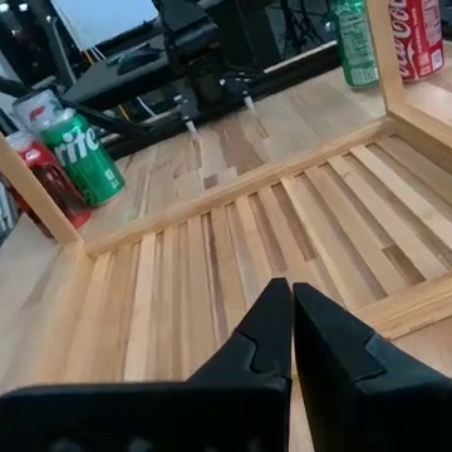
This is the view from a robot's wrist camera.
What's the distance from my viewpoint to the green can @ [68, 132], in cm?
approx. 50.9 cm
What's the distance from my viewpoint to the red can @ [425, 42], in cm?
approx. 48.9 cm
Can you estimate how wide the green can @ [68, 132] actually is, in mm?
approx. 56 mm
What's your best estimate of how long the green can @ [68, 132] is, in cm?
approx. 12.2 cm
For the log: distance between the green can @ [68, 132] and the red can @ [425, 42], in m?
approx. 0.454 m
